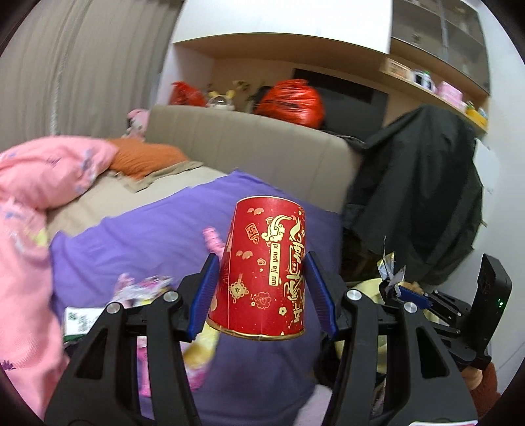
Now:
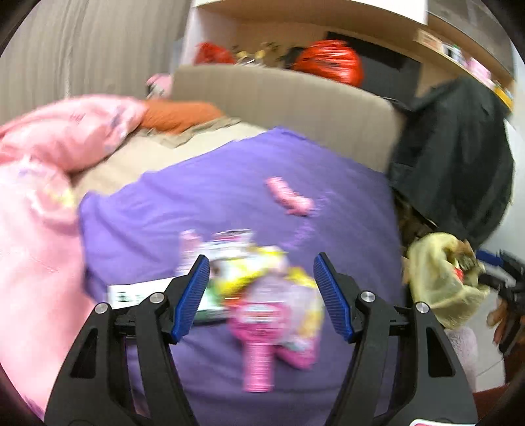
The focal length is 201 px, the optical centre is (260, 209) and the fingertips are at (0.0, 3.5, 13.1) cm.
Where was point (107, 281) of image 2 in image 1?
[67, 304]
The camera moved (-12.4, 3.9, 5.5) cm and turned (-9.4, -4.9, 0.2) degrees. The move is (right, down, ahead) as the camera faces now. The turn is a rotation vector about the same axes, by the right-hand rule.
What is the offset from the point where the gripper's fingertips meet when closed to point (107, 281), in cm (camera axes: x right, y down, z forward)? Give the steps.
In image 1: (67, 304)
Lens distortion: too large to triangulate
Depth by eye: about 20.3 cm
Right of the camera: about -20.8 cm
Down from the camera: about 9.9 cm
From the fingertips = (right, down, depth) - fingertips = (-20.8, 9.9, 20.3) - (0.0, 3.5, 13.1) = (-20.8, 6.4, 7.2) cm
Between the fingers? no
